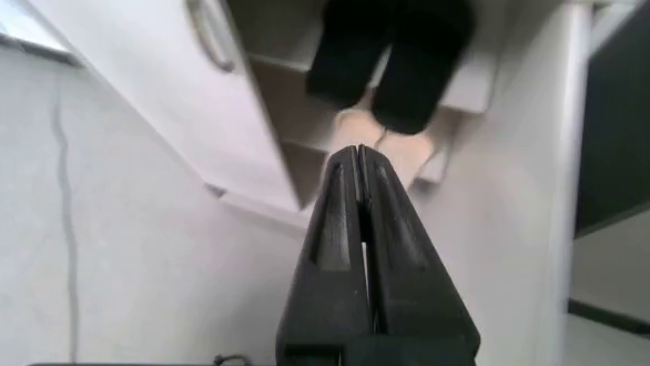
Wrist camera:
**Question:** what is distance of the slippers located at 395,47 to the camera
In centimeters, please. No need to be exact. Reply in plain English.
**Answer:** The picture puts the slippers located at 395,47 at a depth of 44 centimetres.

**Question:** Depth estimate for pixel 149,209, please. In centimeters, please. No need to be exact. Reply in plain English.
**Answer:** The picture puts pixel 149,209 at a depth of 109 centimetres.

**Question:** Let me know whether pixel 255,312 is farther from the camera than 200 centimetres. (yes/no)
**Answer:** No.

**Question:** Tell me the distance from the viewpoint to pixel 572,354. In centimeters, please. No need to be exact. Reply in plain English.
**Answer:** Pixel 572,354 sits 87 centimetres from the camera.

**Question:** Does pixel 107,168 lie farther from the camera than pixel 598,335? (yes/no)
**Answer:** Yes.

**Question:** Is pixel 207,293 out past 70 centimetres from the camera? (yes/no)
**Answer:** Yes.

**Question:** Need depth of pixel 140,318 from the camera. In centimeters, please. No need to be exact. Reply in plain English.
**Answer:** The picture puts pixel 140,318 at a depth of 98 centimetres.

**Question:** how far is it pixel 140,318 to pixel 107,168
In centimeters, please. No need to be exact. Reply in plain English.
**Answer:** Going straight from pixel 140,318 to pixel 107,168 covers 49 centimetres.

